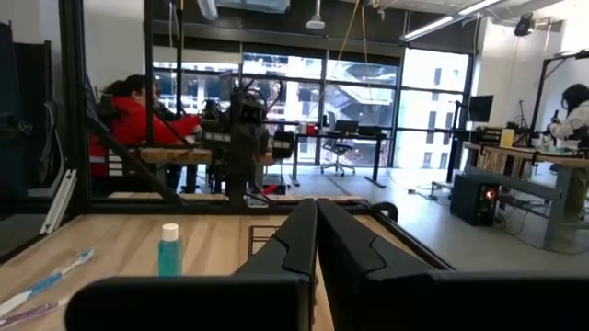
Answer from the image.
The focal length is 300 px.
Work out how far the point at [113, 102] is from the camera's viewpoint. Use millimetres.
Roughly 1804 millimetres.
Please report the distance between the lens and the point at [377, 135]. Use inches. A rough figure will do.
173 inches or so.
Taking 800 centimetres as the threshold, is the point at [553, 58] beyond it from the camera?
no
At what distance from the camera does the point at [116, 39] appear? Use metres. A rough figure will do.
Looks like 3.37 metres.
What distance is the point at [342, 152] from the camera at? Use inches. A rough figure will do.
I'd estimate 179 inches.
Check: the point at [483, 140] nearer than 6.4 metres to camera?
yes
